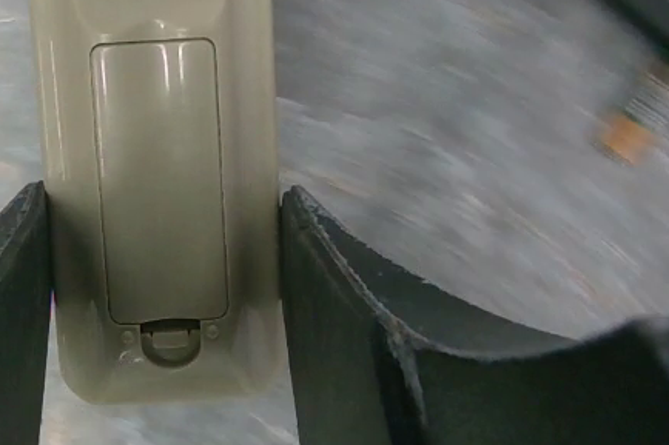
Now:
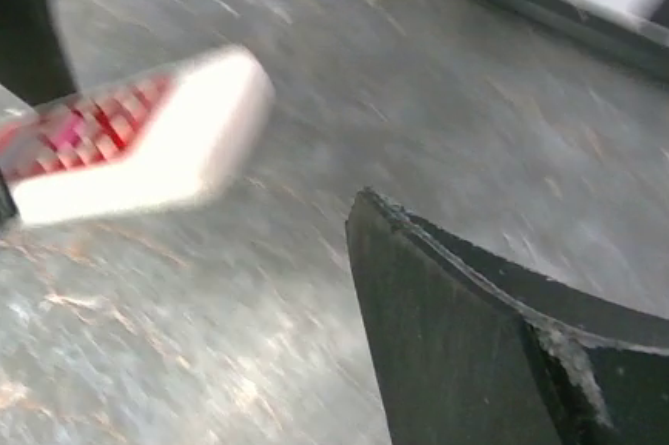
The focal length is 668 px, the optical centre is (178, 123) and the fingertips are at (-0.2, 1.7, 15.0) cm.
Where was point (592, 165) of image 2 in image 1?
[491, 51]
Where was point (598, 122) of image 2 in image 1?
[500, 3]
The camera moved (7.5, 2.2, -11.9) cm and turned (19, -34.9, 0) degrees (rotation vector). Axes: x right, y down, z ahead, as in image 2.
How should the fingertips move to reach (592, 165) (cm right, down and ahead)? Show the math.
In image 1: (491, 51)
Lens distortion: small
With the camera's turn undone = (491, 51) rotated by (-19, 34.9, 0) degrees = (1364, 319)
Shift in x = 1364 - 592 = 772 px
Pixels from centre = 1364 - 178 = 1186 px
Depth = (focal length * move right - pixels from centre * move ahead) / shift = (668 * 7.5 - 1186 * (-11.9)) / 772 = (5010 - (-14113.4)) / 772 = 19123.4 / 772 = 24.8 cm
Right of the camera ~ 15.6 cm
Down from the camera ~ 1.6 cm
Offset = (right, down, depth) - fingertips = (15.6, 1.6, 24.8) - (-0.2, 1.7, 15.0) = (15.8, -0.1, 9.8) cm
Between the fingers? no
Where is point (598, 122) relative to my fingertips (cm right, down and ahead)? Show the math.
In image 1: (500, 3)
Lens distortion: small
With the camera's turn undone = (500, 3) rotated by (-19, 34.9, 0) degrees = (1355, 230)
Shift in x = 1355 - 598 = 757 px
Pixels from centre = 1355 - 178 = 1177 px
Depth = (focal length * move right - pixels from centre * move ahead) / shift = (668 * 7.5 - 1177 * (-11.9)) / 757 = (5010 - (-14006.3)) / 757 = 19016.3 / 757 = 25.1 cm
Right of the camera = (x - centre x) * depth / focal length = (598 - 178) * 25.1 / 668 = 15.8 cm
Down from the camera = (y - centre y) * depth / focal length = (122 - 123) * 25.1 / 668 = 0.0 cm
Offset = (right, down, depth) - fingertips = (15.8, 0.0, 25.1) - (-0.2, 1.7, 15.0) = (16.0, -1.7, 10.1) cm
Between the fingers? no
